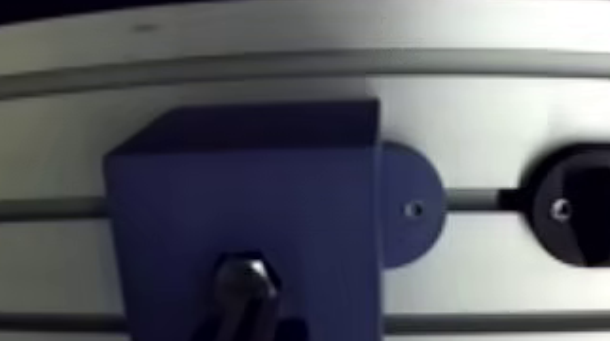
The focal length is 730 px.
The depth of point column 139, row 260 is 20.0 centimetres.
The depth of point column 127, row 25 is 25.5 centimetres.
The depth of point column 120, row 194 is 19.6 centimetres.
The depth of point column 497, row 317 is 27.5 centimetres.
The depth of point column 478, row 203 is 26.3 centimetres.
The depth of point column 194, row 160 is 19.2 centimetres.
